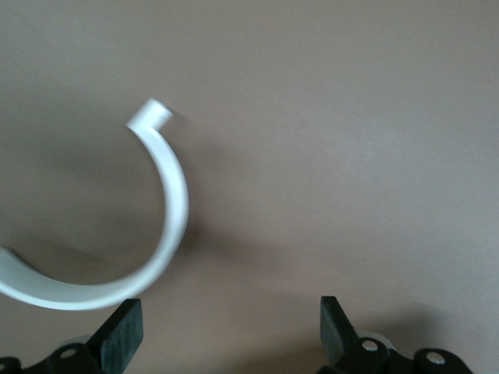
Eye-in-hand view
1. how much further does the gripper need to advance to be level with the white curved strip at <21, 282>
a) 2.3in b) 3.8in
a
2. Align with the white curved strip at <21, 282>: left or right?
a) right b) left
b
